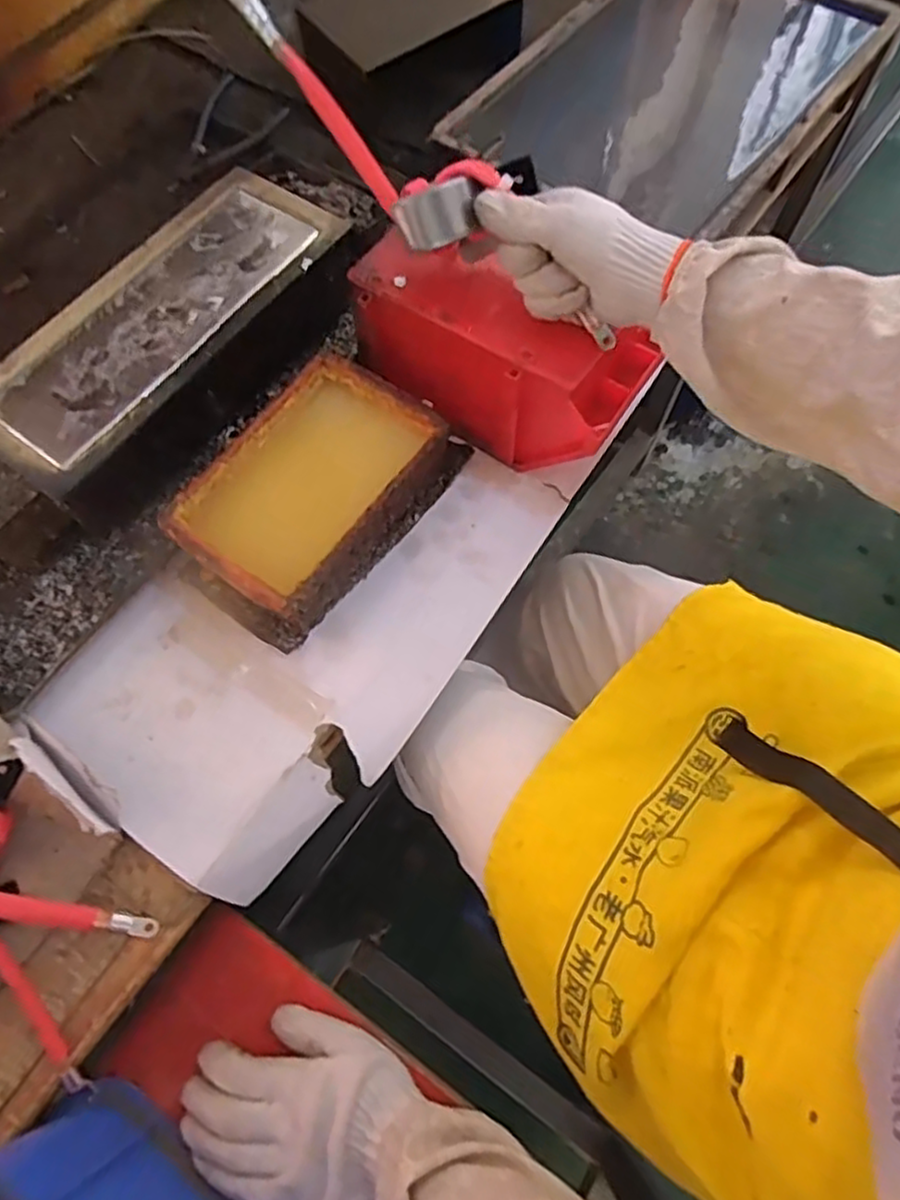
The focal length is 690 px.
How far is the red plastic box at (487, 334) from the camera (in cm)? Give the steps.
Edges: (349, 273), (630, 408)
Real size ≈ 25.0 cm
Apparent size = √((630 - 349)² + (408 - 273)²) = 312 px
Distance from the camera = focal length · real size / apparent size = 690 · 25.0 / 312 = 55.3 cm
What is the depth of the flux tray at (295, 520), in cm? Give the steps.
Edges: (417, 402), (222, 607)
Real size ≈ 22.5 cm
Apparent size = √((417 - 222)² + (607 - 402)²) = 283 px
Distance from the camera = focal length · real size / apparent size = 690 · 22.5 / 283 = 54.9 cm
